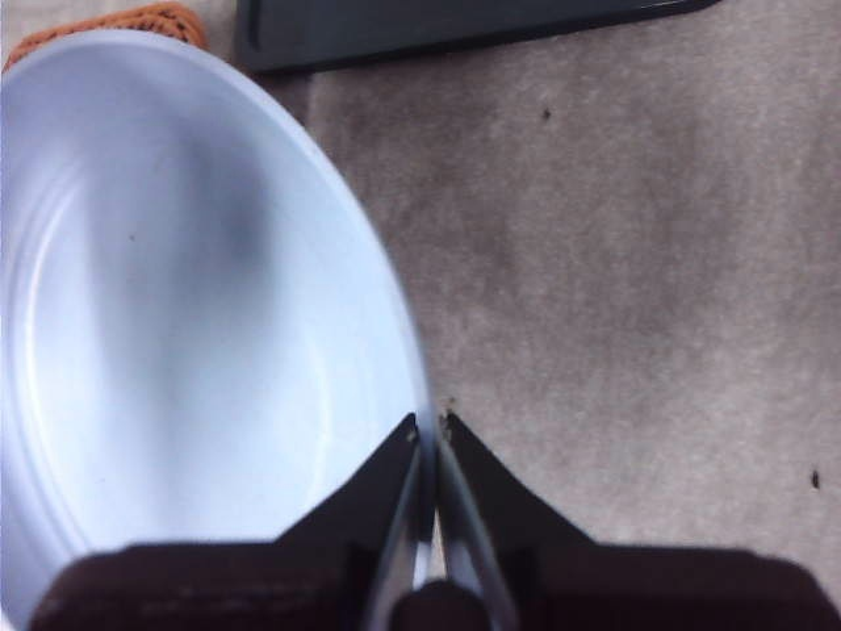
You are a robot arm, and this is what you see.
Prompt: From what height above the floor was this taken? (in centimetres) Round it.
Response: 23 centimeters

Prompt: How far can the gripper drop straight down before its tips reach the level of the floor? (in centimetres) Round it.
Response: 12 centimeters

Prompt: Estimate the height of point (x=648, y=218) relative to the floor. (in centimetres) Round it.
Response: 0 centimeters

